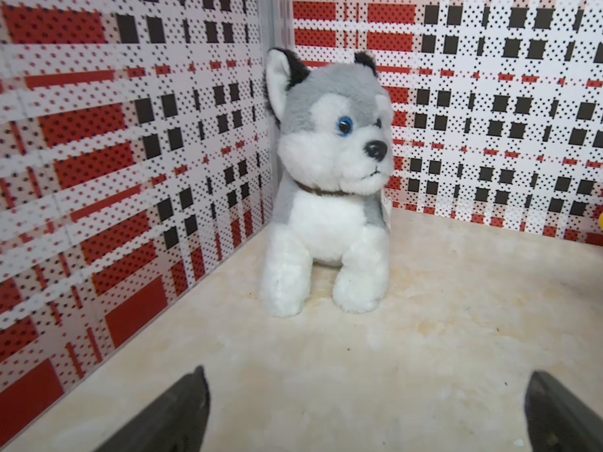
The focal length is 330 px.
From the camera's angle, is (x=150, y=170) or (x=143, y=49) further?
(x=150, y=170)

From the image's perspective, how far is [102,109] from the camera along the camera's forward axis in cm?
32.2

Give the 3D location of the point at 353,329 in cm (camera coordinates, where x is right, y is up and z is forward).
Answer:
(5.2, -9.2, 32.1)

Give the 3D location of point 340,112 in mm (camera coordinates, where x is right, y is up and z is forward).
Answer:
(32, 84, 256)

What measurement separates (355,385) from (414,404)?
48 mm

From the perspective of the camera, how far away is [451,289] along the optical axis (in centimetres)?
35.7

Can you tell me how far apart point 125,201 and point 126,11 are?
6.40 inches

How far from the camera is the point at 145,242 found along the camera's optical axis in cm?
39.3

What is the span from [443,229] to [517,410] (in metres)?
0.265

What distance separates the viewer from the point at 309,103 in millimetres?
258

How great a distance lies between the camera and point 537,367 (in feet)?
0.867

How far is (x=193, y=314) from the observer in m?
0.358

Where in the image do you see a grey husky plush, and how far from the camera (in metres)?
(328, 197), 0.294 metres

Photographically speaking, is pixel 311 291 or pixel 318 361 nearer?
pixel 318 361

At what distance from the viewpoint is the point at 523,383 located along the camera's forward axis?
254 mm

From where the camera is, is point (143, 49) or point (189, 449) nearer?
point (189, 449)

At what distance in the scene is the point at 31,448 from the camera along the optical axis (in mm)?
266

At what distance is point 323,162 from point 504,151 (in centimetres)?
34.1
